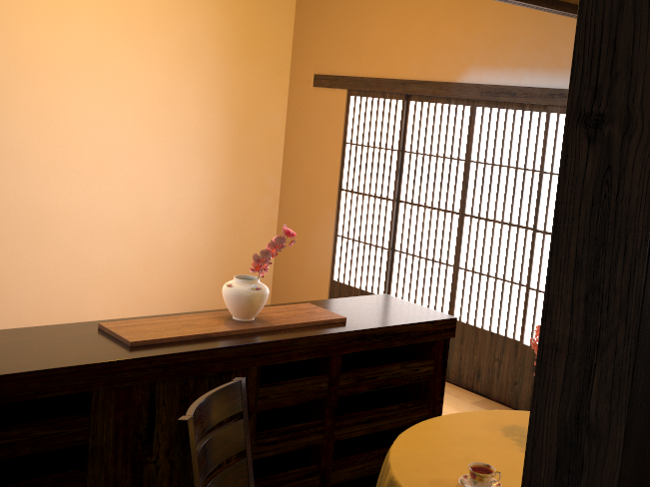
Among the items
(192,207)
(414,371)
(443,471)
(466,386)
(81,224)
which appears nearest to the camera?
(443,471)

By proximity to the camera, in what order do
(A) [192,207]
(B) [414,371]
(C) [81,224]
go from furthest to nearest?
(A) [192,207] → (C) [81,224] → (B) [414,371]

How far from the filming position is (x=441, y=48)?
623 cm

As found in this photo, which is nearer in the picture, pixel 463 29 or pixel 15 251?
pixel 463 29

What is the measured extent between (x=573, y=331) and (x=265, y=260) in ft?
9.23

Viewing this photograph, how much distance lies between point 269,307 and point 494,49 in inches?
115

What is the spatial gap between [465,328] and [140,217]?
8.85ft

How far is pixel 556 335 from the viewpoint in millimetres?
841

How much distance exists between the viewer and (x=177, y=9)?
271 inches

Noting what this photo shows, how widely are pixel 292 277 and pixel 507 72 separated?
2835 mm

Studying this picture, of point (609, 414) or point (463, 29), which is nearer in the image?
point (609, 414)

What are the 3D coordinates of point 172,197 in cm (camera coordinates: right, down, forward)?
(-123, -38, 717)

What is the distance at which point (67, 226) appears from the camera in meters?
6.67

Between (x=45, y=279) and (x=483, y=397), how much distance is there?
3.30 metres

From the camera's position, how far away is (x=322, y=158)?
7.34m

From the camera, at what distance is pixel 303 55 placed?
7.50 meters

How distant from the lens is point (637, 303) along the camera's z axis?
2.53ft

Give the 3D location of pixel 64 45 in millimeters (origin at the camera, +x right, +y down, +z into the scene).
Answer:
(-1882, -1433, 6388)

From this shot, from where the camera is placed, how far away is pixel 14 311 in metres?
6.54

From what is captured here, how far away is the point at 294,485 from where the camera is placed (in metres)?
3.63

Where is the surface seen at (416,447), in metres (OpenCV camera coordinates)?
(0.33, 0.73, 3.21)

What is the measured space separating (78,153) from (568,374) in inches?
243

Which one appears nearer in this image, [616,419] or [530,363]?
[616,419]
